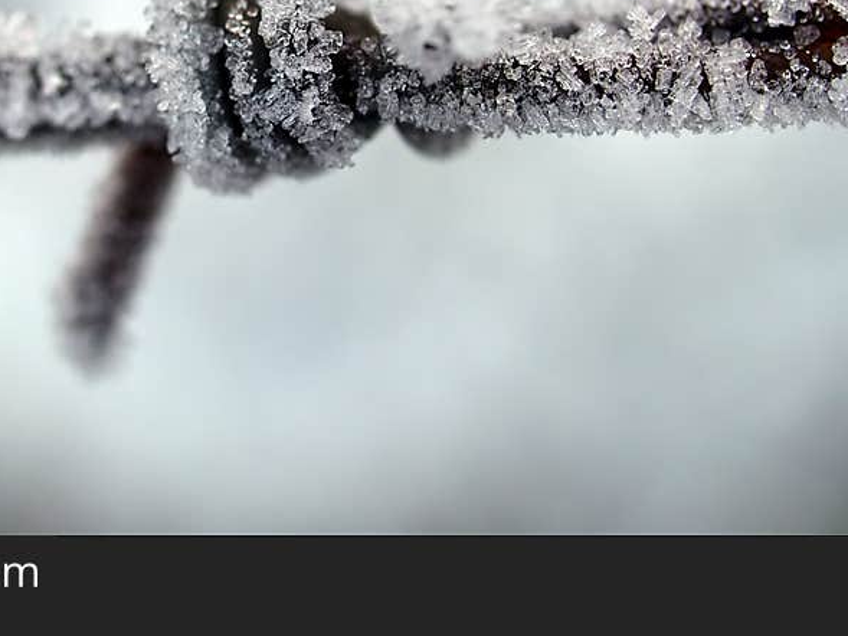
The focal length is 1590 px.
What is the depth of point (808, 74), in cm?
6.2
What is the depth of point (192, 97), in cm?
6.5
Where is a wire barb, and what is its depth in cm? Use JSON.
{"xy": [113, 252], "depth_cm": 8.3}
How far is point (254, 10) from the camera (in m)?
0.065
